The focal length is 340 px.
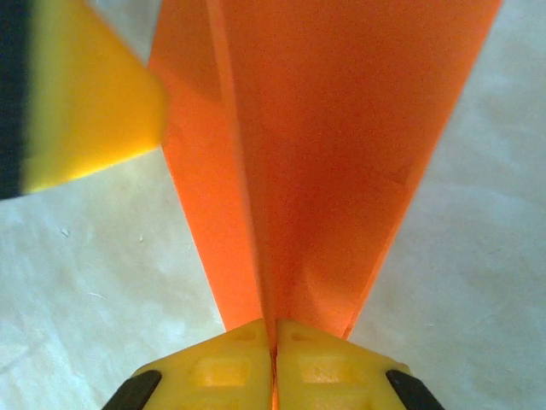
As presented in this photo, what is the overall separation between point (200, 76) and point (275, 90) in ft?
0.090

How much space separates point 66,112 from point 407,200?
75 millimetres

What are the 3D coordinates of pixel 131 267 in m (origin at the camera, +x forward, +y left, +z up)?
(0.132, 0.056, -0.023)

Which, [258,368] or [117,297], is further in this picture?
[117,297]

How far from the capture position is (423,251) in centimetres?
8.3

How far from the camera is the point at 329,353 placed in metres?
0.070

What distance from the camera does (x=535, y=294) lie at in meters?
0.073

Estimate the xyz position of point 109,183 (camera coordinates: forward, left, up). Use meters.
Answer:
(0.133, 0.065, 0.010)

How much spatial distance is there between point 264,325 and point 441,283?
1.76 inches

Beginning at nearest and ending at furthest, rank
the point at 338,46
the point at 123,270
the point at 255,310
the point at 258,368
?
the point at 258,368
the point at 338,46
the point at 255,310
the point at 123,270

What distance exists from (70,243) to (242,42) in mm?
116

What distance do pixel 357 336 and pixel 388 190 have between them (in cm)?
4.1

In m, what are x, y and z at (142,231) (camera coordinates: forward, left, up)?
(0.127, 0.050, -0.008)

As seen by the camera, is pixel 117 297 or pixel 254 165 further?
pixel 117 297

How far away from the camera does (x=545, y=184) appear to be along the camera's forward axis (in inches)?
2.78

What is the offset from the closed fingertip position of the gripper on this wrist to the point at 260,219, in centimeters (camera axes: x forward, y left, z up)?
(0.8, 0.4, 3.2)

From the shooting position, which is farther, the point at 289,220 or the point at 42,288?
the point at 42,288

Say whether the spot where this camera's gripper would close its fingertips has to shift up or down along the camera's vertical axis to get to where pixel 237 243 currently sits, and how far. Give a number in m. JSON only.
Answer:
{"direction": "up", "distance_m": 0.024}

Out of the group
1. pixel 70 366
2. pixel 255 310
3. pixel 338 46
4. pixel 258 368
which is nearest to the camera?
pixel 258 368

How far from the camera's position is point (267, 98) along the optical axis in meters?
0.096

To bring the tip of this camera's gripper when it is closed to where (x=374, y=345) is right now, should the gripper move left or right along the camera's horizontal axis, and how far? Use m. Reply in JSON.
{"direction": "right", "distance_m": 0.027}

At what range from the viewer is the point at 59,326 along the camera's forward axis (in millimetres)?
160

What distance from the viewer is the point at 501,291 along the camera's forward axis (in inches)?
3.00

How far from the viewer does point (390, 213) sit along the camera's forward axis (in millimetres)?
85

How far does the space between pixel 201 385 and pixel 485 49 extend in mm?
91

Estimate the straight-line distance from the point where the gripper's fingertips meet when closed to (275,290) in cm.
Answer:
1.3

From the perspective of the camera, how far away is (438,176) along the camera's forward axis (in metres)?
0.080
